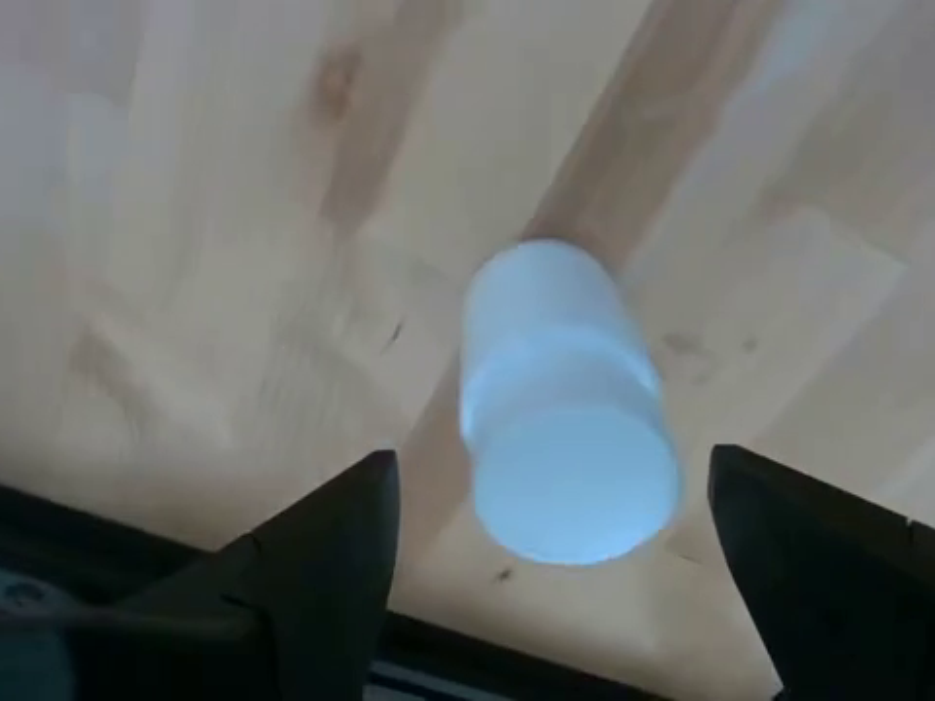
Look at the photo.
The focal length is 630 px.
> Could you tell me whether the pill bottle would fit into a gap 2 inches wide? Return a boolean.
True
